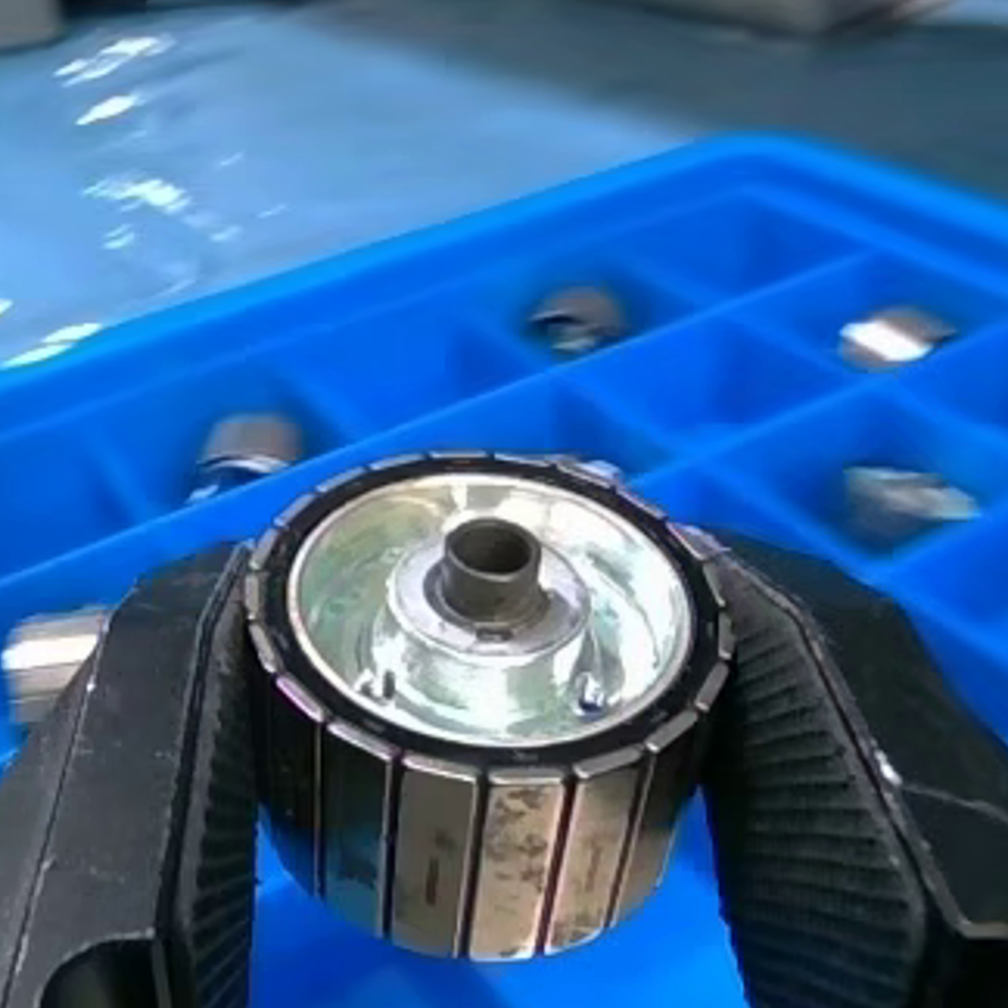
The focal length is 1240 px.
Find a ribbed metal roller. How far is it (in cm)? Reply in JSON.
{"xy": [493, 642], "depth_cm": 8.4}
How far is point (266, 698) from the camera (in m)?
0.083
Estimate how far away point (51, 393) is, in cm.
27.8
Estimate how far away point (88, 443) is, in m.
0.283
